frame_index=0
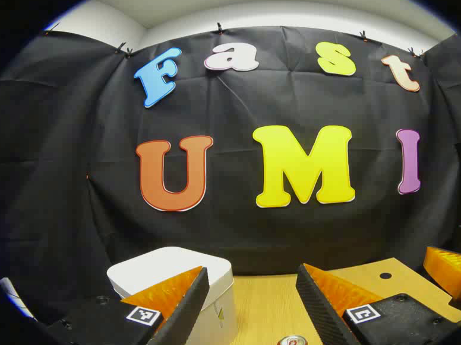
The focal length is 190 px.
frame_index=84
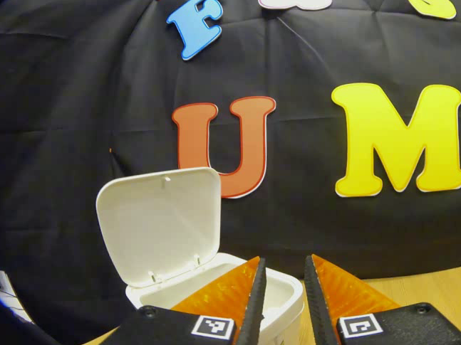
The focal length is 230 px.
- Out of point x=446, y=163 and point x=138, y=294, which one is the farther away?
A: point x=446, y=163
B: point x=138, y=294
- A
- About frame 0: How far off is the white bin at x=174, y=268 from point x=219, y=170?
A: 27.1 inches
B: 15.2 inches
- B
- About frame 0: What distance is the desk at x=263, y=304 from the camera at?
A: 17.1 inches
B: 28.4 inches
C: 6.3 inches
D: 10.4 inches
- A
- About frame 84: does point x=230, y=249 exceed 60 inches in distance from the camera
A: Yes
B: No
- B
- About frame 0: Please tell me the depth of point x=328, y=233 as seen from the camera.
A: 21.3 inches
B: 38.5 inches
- A
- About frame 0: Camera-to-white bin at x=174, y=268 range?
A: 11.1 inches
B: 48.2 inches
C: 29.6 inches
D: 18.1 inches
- A
